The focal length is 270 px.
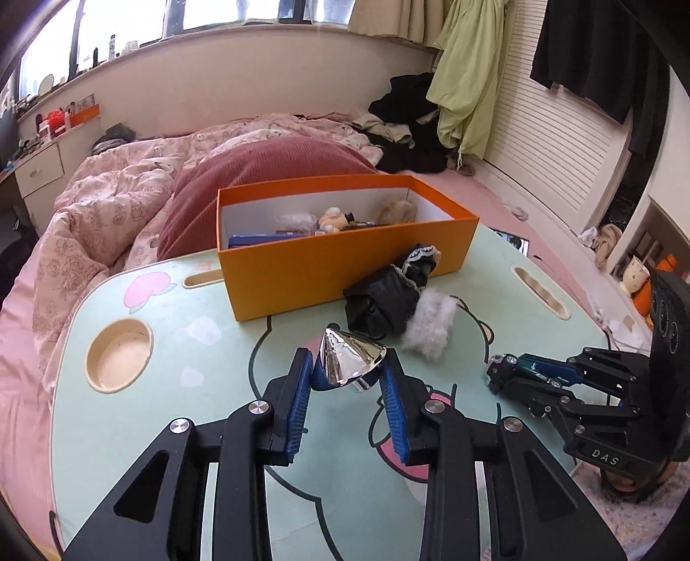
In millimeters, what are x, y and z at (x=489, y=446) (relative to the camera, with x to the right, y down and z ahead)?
(44, 47, 61)

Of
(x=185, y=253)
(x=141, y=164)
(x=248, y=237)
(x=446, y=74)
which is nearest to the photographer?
(x=248, y=237)

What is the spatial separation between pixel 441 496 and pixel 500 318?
9.02 inches

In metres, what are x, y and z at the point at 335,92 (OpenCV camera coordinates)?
(-0.039, -1.024, 1.103)

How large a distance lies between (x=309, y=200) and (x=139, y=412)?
0.853 feet

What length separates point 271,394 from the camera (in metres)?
0.087

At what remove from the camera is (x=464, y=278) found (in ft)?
0.884

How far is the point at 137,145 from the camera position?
56.0cm

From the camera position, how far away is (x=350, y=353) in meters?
0.104

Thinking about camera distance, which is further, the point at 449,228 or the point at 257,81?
the point at 257,81

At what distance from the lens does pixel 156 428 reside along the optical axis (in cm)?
12.4

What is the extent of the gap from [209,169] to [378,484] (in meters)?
0.413

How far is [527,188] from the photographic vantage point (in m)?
0.783

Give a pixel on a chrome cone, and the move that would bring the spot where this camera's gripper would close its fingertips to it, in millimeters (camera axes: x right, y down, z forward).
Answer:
(350,360), offset (3, -7, -29)

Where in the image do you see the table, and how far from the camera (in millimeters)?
(142, 432), 119 millimeters

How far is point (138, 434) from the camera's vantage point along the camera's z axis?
0.117m

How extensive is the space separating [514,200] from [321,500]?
3.684ft

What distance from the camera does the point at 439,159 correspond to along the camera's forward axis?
3.309 feet

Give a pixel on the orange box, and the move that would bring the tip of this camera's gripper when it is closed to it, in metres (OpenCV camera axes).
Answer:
(345, 276), offset (0.002, -0.045, 0.076)

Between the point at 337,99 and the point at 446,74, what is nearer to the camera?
the point at 446,74
